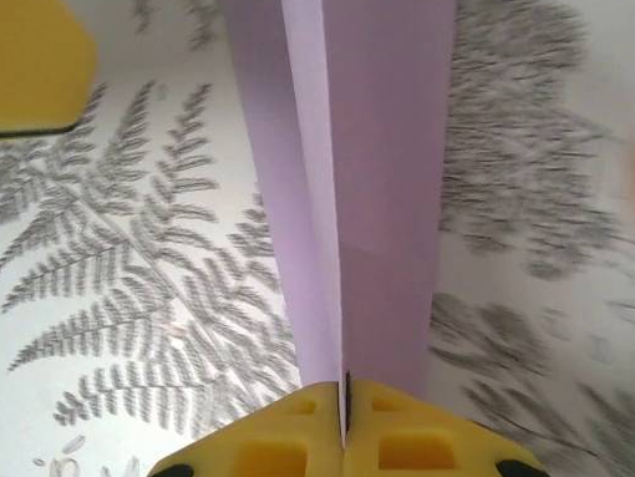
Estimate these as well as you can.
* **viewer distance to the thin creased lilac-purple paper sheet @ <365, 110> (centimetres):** 12.1
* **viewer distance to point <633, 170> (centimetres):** 11.3
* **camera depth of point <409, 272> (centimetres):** 11.7
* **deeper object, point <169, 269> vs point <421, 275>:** point <169, 269>
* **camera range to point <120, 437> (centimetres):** 13.4
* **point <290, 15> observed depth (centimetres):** 14.2
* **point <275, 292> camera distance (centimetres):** 13.0
